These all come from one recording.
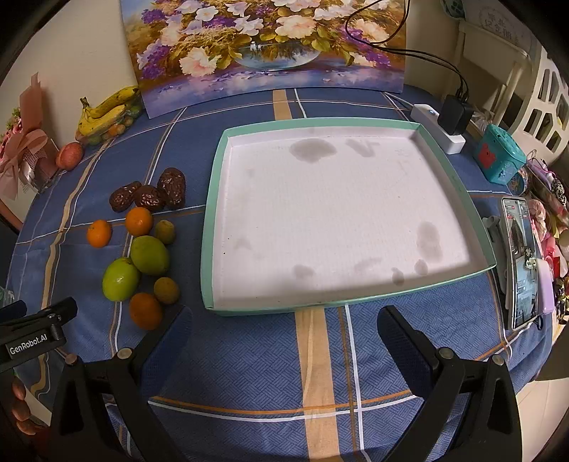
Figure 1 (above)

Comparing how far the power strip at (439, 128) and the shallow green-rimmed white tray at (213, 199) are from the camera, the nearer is the shallow green-rimmed white tray.
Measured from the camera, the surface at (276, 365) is 15.9 cm away.
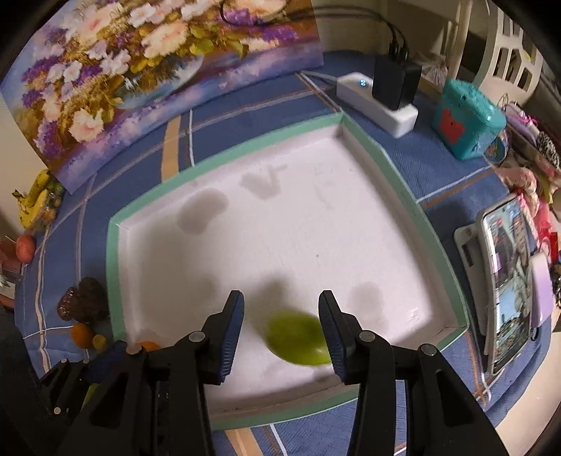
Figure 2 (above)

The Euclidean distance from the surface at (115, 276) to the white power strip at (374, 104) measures 35.8 cm.
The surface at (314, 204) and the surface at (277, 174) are 5.0 cm apart.
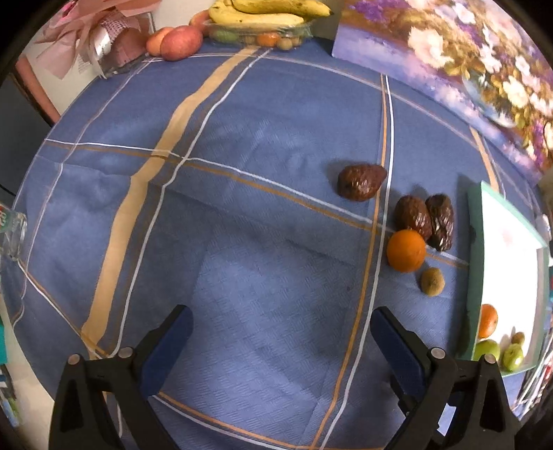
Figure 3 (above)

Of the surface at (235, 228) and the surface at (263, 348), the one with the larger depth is the surface at (235, 228).
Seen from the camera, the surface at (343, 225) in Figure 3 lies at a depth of 17.5 cm.
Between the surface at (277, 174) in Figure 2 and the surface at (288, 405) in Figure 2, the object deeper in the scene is the surface at (277, 174) in Figure 2.
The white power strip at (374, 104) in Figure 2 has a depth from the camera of 20.4 cm.
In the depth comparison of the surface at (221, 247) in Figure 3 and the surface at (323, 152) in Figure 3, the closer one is the surface at (221, 247) in Figure 3.
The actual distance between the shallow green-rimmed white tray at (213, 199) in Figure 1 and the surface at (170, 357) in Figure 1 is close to 16.9 cm.
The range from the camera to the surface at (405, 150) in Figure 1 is 25.8 cm.
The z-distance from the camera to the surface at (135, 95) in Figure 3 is 23.5 cm.
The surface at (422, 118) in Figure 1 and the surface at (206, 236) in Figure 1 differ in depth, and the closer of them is the surface at (206, 236) in Figure 1.
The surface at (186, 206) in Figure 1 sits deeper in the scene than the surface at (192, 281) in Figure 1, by 4.3 cm.
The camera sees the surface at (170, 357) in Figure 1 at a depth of 7.3 cm.
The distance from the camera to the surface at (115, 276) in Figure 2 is 18.0 cm.
